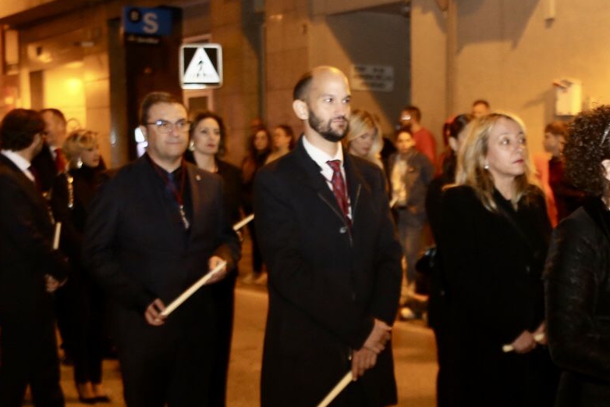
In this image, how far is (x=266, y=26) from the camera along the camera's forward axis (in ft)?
71.1

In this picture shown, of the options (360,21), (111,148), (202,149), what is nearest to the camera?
(202,149)

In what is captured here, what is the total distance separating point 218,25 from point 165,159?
57.2 ft

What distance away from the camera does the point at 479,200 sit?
5.11 metres

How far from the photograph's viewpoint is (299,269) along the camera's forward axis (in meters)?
4.71

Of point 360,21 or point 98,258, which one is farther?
point 360,21

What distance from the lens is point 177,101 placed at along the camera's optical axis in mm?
6149

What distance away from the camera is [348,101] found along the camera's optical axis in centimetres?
449

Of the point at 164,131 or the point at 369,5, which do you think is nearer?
the point at 164,131

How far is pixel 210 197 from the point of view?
244 inches

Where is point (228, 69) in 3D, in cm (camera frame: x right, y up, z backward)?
(-138, 247, -2279)

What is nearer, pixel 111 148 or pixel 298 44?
pixel 298 44

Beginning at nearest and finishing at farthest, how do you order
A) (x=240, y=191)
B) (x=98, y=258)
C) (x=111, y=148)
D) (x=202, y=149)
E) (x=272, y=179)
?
(x=272, y=179), (x=98, y=258), (x=202, y=149), (x=240, y=191), (x=111, y=148)

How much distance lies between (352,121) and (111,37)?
777 inches

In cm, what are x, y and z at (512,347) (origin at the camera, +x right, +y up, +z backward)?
(87, -61, -498)

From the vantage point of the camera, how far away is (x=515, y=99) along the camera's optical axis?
51.7 feet

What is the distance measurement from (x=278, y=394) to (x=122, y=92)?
23.3 m

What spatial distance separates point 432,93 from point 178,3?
898 centimetres

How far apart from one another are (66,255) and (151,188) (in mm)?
3449

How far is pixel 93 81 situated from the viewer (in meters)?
28.5

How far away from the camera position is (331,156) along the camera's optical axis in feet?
15.8

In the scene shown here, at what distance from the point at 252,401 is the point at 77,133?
8.27ft

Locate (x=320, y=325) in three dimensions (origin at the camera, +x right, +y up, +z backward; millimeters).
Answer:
(64, -478, -4693)
